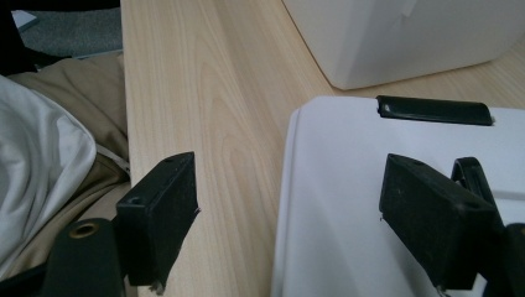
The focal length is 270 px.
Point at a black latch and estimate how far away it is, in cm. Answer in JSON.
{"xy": [433, 110], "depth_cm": 16.8}
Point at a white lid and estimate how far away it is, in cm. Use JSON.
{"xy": [334, 204], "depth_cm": 14.0}
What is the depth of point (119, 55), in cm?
35.9
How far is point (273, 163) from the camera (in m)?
0.18
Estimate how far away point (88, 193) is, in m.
0.28
